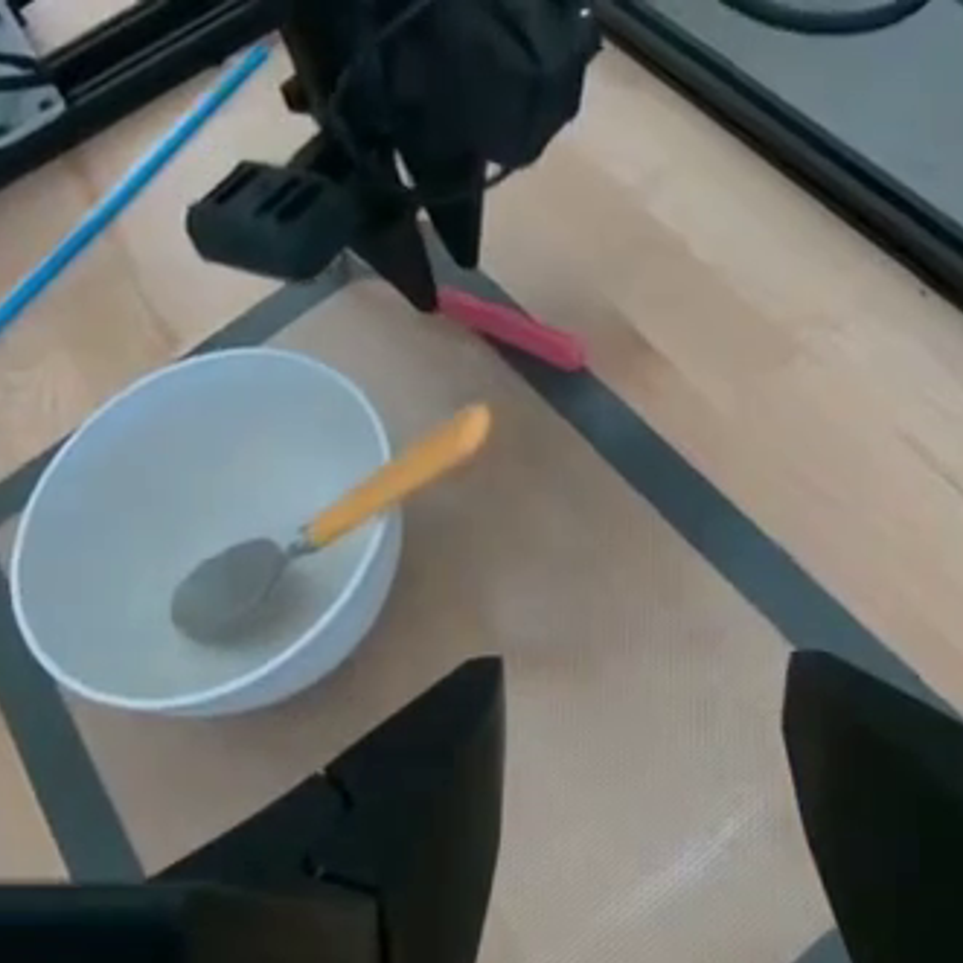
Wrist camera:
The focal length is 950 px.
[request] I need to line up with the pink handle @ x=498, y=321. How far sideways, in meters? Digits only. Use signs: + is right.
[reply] -0.036
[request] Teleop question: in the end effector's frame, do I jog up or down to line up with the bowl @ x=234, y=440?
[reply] down
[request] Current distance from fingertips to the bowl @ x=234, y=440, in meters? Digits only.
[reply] 0.331
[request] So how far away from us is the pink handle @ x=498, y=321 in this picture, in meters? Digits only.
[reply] 0.441
